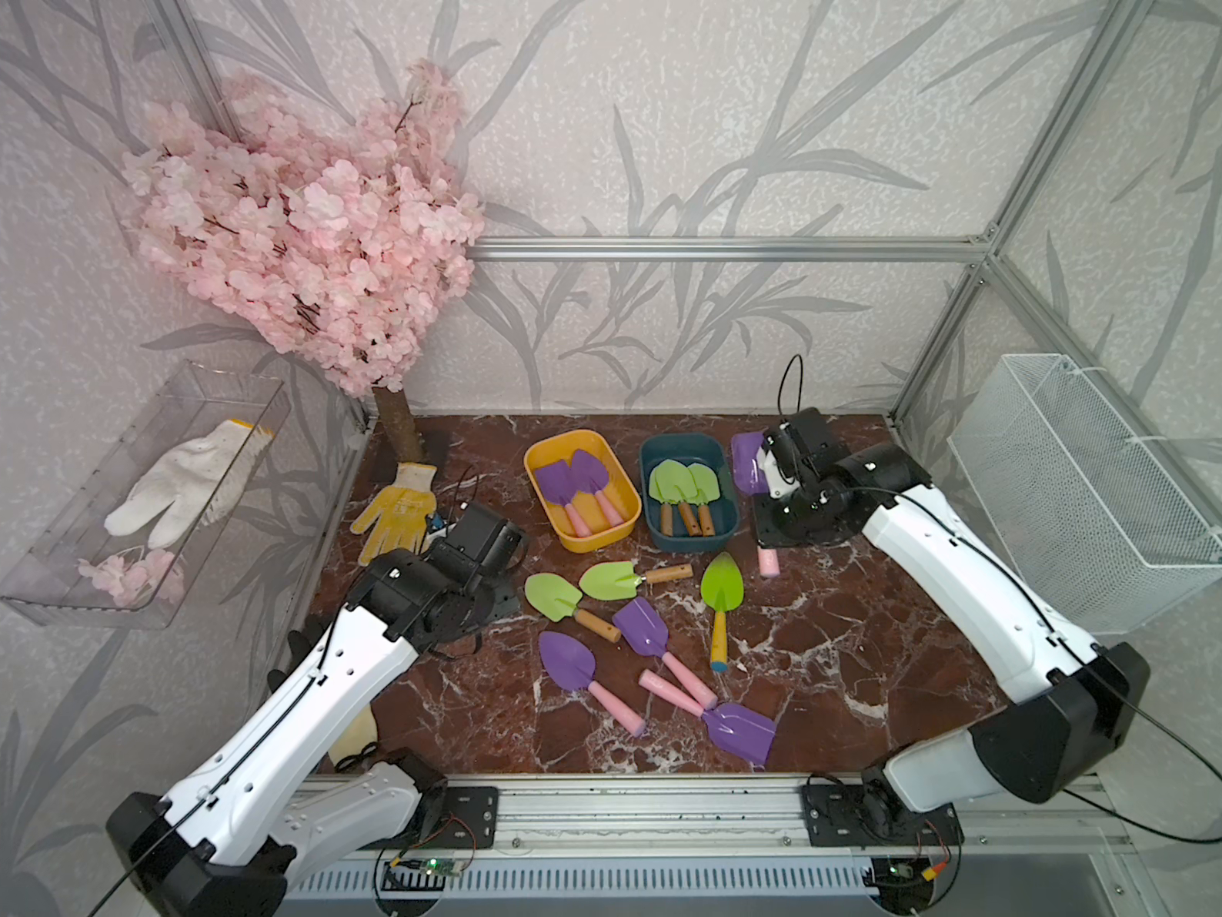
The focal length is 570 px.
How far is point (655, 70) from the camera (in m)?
0.786
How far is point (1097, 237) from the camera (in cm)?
78.2
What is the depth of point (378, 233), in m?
0.733
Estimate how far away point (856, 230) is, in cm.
96.7
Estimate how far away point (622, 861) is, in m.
0.725
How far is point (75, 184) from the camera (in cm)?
61.1
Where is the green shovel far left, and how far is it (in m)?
(662, 480), 1.108 m
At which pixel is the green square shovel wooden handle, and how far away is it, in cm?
(660, 486), 109.5 cm
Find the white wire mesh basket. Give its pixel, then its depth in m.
(1112, 547), 0.617 m
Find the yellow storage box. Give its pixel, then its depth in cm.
(580, 491), 109.2 cm
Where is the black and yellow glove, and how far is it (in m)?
(362, 733), 0.812 m
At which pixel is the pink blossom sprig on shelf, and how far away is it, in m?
(129, 577), 0.605 m
